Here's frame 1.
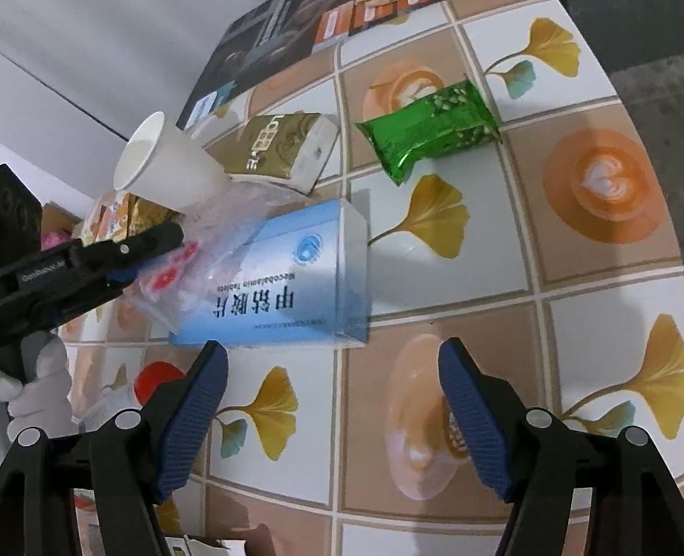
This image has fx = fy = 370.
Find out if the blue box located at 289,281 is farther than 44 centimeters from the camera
nope

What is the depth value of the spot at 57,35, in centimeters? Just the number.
65.6

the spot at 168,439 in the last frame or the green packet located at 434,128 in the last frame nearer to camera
spot at 168,439 in the last frame

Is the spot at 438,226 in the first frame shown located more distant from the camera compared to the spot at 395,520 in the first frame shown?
yep

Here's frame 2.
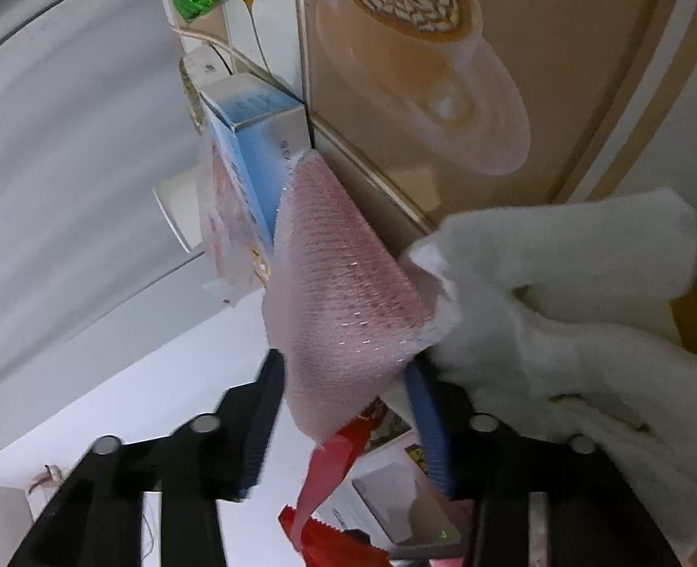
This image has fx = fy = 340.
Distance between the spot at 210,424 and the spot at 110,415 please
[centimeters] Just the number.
145.5

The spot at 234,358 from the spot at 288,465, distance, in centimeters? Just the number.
51.1

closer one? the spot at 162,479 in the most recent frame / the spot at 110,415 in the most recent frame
spot at 162,479 in the most recent frame

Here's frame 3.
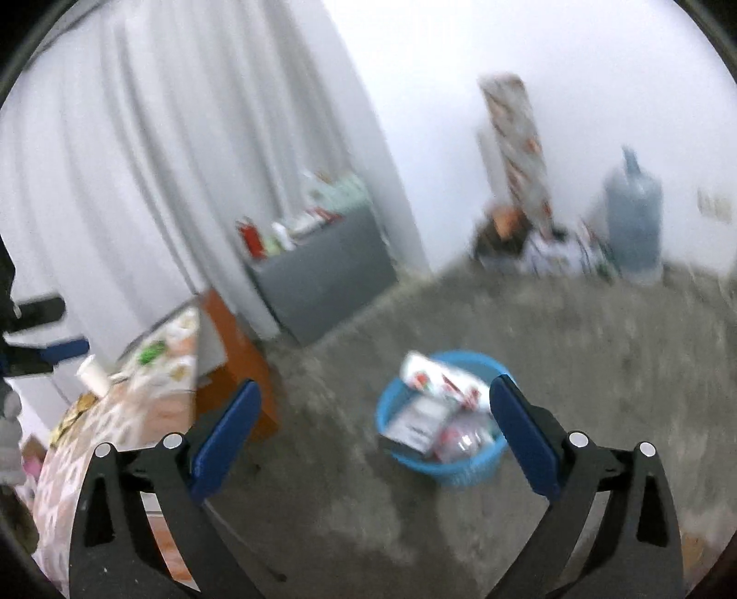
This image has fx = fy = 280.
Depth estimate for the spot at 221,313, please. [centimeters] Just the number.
90.9

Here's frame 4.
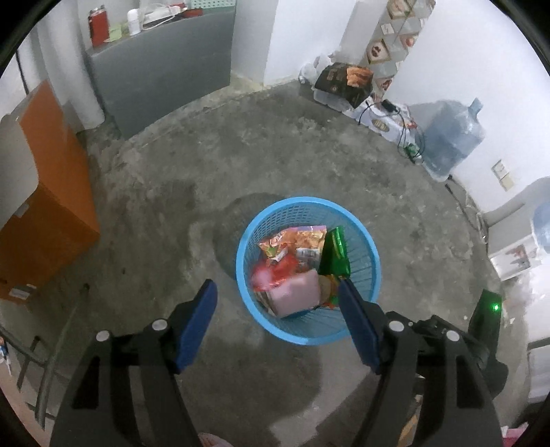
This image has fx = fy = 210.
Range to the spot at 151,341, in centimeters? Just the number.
6.3

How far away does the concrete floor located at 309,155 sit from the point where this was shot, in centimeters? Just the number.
70.7

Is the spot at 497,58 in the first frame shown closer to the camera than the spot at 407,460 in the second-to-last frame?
yep

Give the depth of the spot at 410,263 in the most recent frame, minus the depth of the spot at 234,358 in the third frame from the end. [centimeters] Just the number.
-77.9

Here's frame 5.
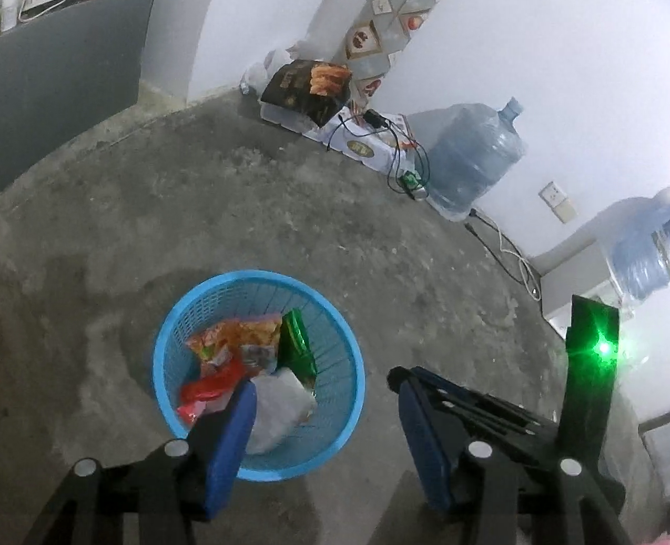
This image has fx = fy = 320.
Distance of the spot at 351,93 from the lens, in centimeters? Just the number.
98.9

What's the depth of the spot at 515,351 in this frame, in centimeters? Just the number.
92.1

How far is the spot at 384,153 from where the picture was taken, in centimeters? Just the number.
100.1

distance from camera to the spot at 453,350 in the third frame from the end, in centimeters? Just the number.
86.3

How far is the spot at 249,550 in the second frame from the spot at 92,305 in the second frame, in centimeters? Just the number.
119.2

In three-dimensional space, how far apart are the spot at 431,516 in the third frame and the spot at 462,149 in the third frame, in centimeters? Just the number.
146.9

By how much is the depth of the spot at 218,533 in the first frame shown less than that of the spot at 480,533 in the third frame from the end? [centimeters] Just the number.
20.5

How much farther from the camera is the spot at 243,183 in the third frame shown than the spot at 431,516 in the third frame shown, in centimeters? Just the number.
66.5

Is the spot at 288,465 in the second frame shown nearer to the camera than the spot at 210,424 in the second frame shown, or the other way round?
spot at 210,424 in the second frame shown

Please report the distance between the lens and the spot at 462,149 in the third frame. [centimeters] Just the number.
121.8

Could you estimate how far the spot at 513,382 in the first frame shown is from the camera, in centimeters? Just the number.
13.8

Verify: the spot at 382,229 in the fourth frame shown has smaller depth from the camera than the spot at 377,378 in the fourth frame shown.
nope

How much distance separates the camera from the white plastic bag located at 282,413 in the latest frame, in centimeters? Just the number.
37.1

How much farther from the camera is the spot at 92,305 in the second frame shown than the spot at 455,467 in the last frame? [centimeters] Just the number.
105.2

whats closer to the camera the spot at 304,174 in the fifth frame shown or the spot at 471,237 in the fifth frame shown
spot at 304,174 in the fifth frame shown

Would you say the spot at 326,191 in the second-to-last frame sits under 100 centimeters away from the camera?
yep

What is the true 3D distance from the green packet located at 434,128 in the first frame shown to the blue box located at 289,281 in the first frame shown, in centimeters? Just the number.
11.3

